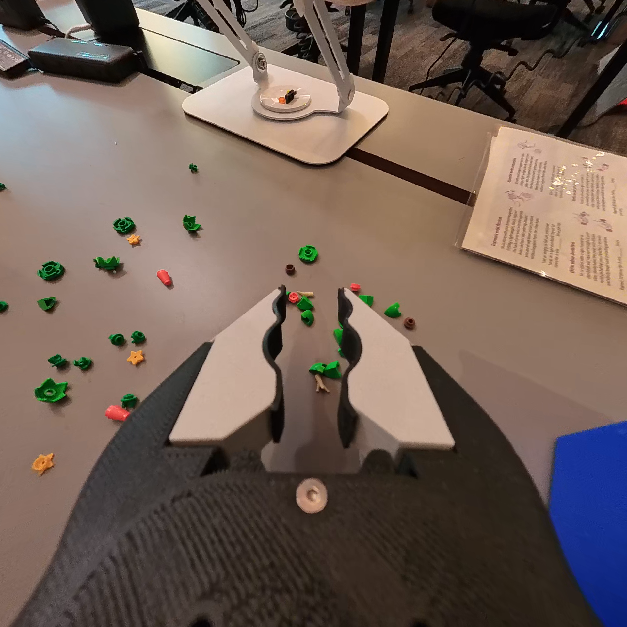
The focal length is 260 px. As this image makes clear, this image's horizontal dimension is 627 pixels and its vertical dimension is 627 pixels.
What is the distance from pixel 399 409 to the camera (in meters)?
0.07

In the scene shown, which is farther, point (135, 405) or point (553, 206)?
point (553, 206)

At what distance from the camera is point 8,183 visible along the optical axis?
25.8 cm

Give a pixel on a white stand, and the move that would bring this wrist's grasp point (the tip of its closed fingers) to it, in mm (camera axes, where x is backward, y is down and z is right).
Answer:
[288,115], offset (-156, -218, -29)

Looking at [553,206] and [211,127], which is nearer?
[553,206]

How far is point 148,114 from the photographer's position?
1.064 ft

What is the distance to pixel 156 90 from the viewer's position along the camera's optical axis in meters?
0.35

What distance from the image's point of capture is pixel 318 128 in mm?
305

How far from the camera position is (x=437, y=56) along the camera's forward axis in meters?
2.16

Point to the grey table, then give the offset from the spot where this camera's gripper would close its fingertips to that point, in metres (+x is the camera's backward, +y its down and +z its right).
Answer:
(390,217), offset (-0.088, -0.074, 0.070)

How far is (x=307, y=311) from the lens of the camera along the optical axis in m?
0.18

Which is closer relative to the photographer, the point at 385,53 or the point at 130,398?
the point at 130,398

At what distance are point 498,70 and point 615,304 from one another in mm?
2886

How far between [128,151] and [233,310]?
0.24 meters

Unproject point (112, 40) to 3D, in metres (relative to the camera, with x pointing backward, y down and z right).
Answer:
(-0.436, -0.454, -0.334)

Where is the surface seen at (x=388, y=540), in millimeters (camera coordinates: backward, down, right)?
(-44, 38, 13)

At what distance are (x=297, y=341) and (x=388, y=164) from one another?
0.733ft

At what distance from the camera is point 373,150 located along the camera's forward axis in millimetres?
292

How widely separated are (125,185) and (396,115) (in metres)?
0.32
